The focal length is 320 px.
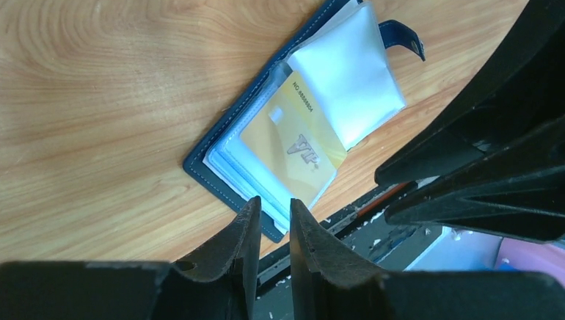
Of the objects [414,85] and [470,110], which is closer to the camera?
[470,110]

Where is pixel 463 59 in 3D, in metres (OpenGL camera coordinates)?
(0.198, 0.109, -0.350)

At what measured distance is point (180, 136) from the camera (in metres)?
0.169

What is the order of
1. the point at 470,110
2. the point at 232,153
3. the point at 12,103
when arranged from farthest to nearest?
1. the point at 232,153
2. the point at 470,110
3. the point at 12,103

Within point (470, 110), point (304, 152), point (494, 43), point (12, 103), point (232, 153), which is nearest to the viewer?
point (12, 103)

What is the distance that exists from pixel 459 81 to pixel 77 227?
1.261 ft

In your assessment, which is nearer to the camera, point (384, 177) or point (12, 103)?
point (12, 103)

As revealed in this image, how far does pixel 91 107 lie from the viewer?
0.138 meters

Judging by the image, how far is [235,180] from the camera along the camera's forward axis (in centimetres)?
19.0

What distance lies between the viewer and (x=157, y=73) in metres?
0.152

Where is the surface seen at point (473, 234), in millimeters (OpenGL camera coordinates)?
(344, -134, -568)

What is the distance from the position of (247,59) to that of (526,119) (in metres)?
0.146

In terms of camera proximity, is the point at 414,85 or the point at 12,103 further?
the point at 414,85

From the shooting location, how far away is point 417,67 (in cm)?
29.6

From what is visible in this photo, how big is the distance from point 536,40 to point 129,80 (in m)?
0.176

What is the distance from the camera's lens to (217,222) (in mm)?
200

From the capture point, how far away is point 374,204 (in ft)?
1.070

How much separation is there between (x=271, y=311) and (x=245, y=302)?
0.724 feet

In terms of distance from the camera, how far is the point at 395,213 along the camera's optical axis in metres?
0.160

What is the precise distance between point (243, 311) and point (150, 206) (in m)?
0.123

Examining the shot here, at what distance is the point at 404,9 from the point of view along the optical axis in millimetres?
260

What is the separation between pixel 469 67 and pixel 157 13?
1.156 feet

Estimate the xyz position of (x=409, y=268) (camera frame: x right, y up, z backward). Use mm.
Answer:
(166, -143, -414)
